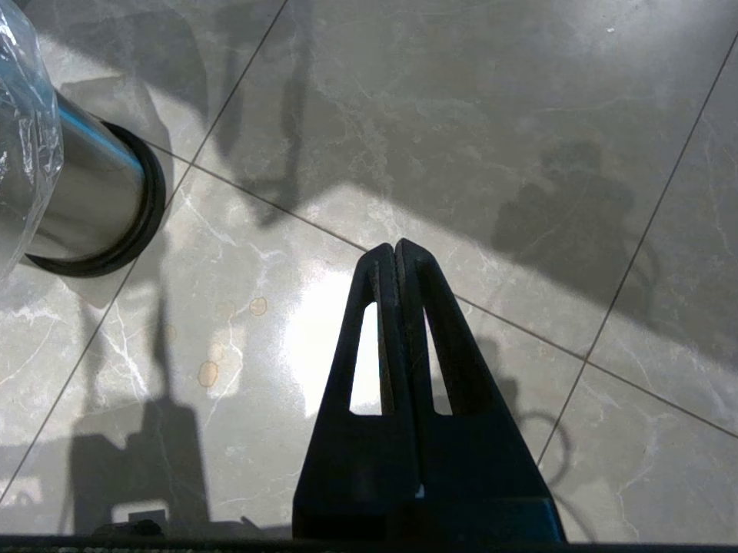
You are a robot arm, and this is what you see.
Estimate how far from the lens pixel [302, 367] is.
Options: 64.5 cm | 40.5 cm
64.5 cm
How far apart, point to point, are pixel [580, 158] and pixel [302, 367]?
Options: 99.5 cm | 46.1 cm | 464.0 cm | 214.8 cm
46.1 cm
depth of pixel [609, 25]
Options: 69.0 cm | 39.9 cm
69.0 cm
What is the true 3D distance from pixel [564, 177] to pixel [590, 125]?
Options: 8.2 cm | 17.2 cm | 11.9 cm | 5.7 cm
8.2 cm
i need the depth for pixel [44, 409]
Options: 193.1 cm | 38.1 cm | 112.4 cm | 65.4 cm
65.4 cm
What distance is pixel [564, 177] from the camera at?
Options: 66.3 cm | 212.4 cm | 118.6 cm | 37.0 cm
66.3 cm
